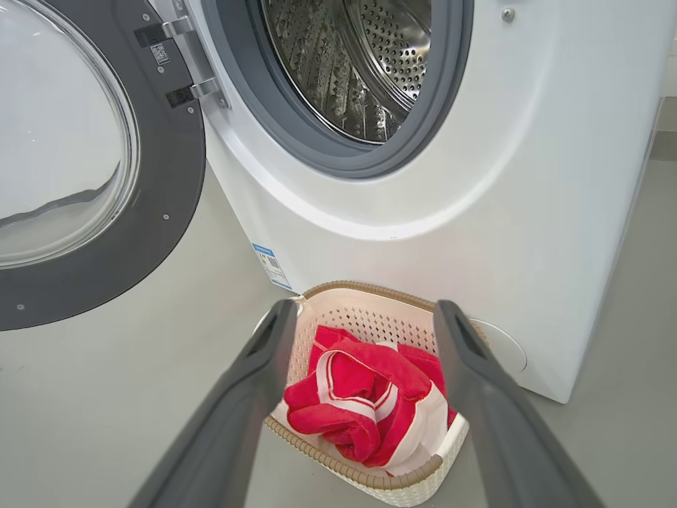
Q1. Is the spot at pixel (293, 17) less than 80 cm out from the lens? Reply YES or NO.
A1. YES

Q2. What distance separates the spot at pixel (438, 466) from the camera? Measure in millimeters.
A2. 274 mm

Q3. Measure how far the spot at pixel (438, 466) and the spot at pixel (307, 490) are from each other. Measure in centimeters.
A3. 21.5 cm

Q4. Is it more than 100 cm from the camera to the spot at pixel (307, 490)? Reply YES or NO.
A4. NO

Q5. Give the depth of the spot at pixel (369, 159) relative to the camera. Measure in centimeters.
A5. 37.0 cm

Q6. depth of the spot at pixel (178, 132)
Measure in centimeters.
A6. 44.5 cm

